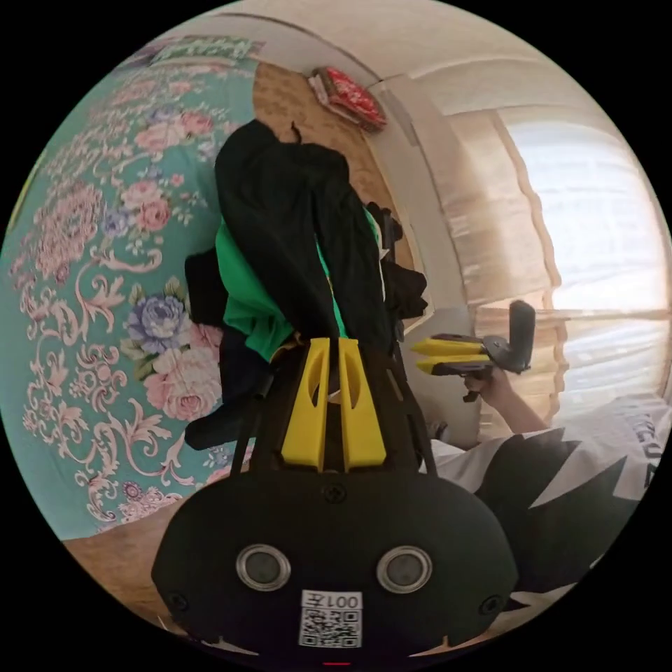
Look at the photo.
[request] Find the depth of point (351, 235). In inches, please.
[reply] Close to 21.2 inches.
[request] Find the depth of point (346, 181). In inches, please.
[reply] Close to 23.0 inches.
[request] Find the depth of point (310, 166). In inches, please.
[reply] Close to 17.6 inches.
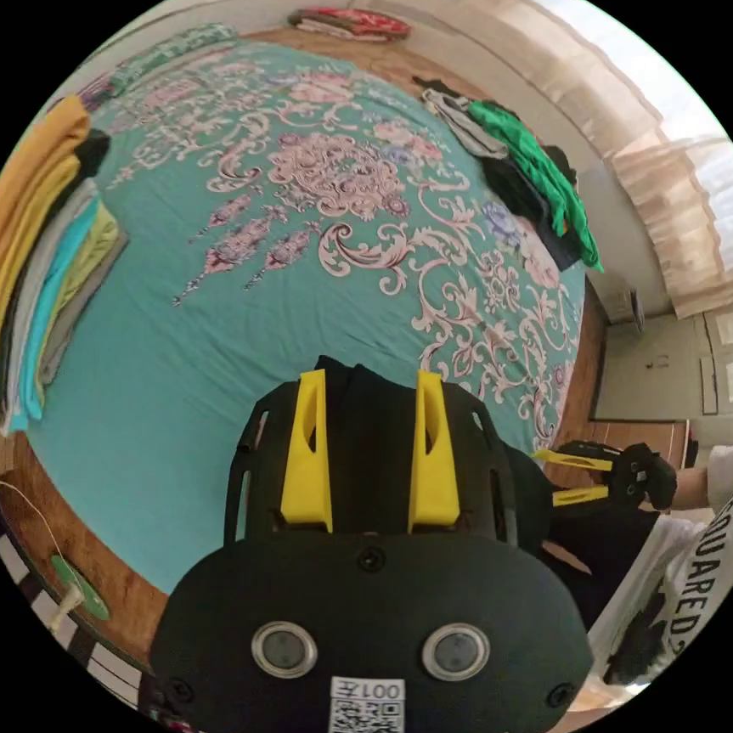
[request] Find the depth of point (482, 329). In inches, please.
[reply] Close to 12.1 inches.
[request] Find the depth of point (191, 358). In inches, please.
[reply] Close to 7.9 inches.
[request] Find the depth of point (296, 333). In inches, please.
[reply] Close to 9.3 inches.
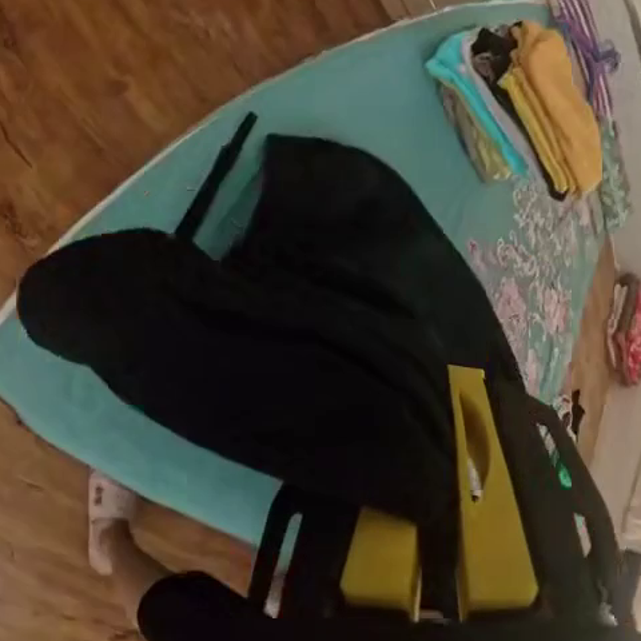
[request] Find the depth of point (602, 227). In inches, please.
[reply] Close to 50.1 inches.
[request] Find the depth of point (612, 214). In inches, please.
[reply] Close to 47.2 inches.
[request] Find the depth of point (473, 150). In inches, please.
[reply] Close to 24.2 inches.
